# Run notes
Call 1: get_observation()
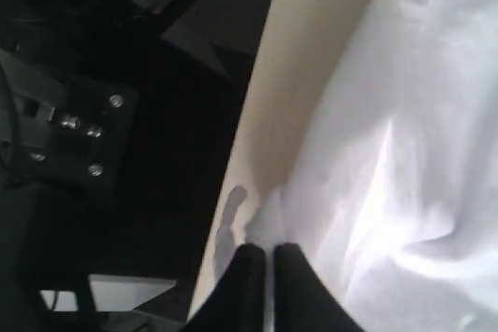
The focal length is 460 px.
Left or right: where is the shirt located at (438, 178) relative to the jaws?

right

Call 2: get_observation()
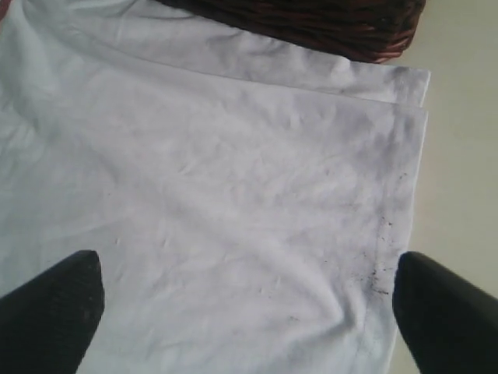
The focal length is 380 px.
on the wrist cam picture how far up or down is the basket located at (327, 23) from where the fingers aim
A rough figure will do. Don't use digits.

up seventy-five millimetres

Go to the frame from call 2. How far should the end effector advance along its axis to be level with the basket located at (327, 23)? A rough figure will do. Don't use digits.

two hundred twenty-seven millimetres

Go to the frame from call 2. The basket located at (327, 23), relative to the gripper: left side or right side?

right

